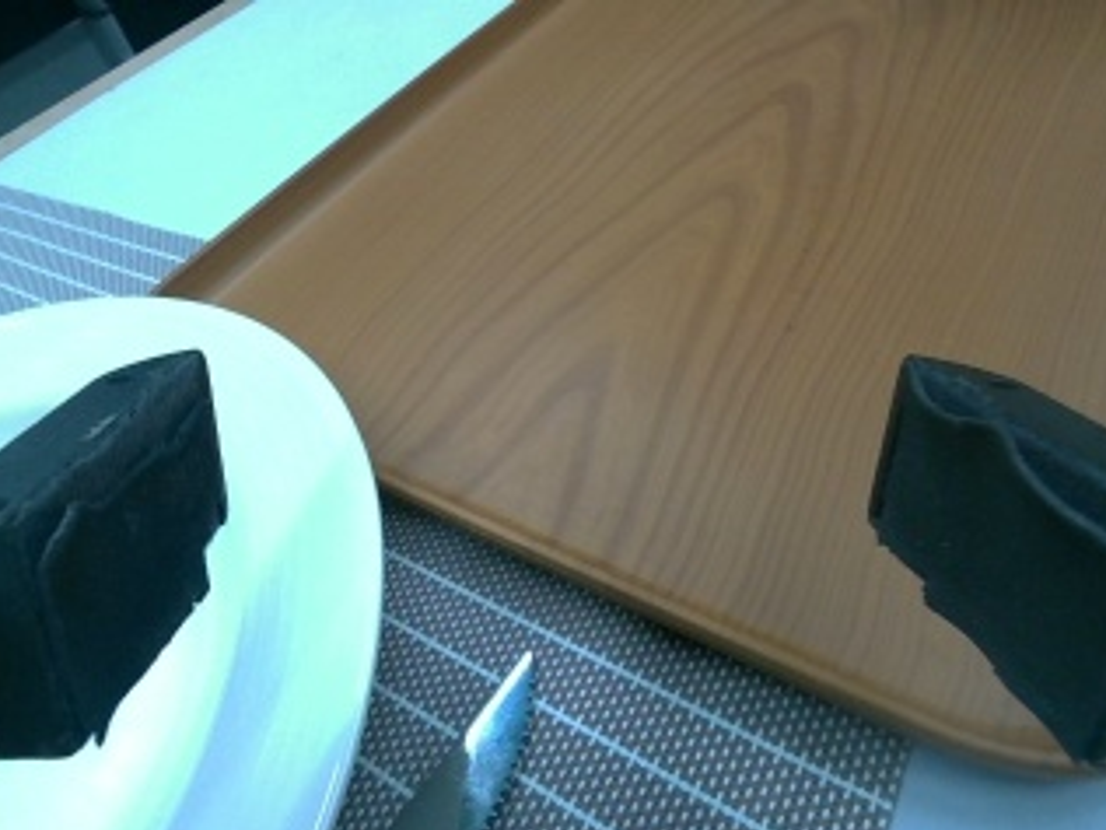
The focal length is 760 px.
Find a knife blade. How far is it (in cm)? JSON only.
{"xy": [449, 810], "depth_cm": 12.8}
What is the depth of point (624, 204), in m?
0.234
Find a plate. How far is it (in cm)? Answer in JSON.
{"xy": [222, 761], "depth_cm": 11.7}
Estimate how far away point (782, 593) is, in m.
0.139
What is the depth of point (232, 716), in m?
0.122
